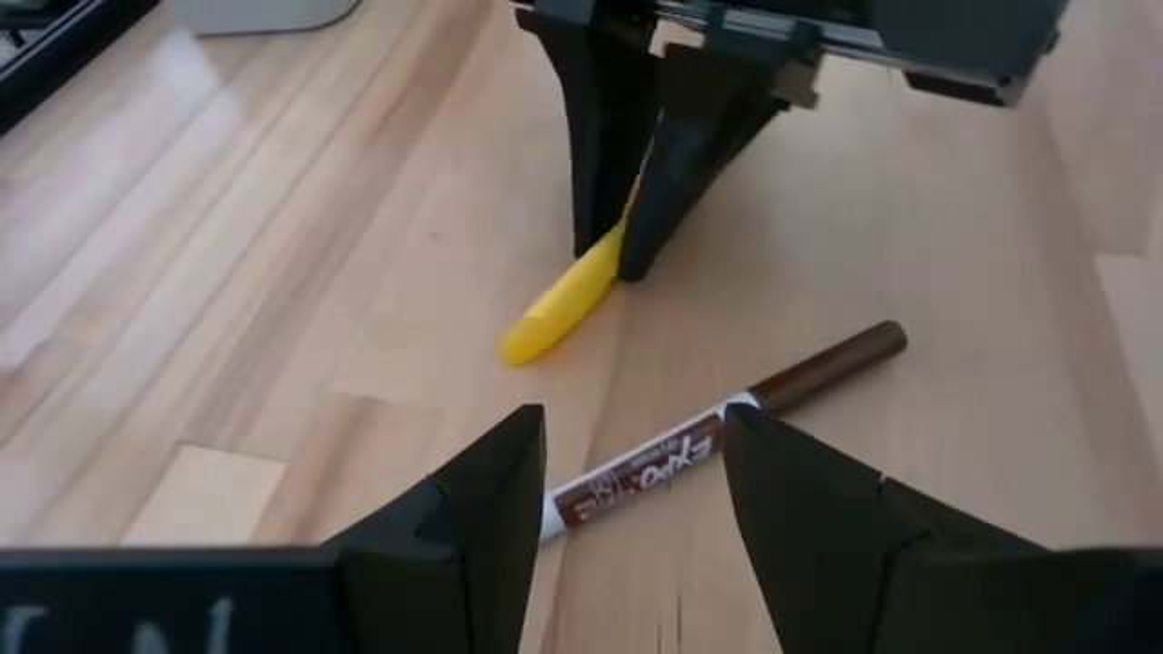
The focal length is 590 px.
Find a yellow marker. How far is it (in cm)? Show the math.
Pixel: (558, 311)
Edge pixels: (505, 363), (618, 250)
Span in the image = √((618 − 505)² + (363 − 250)²) = 160 px
Physical span ≈ 5.3 cm
Distance = focal length × physical span / span in the image = 590 × 5.3 / 160 = 19.5 cm
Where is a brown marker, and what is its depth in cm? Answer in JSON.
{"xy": [684, 447], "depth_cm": 15.7}
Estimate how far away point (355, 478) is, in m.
0.174
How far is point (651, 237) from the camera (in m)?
0.186
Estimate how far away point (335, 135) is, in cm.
28.2
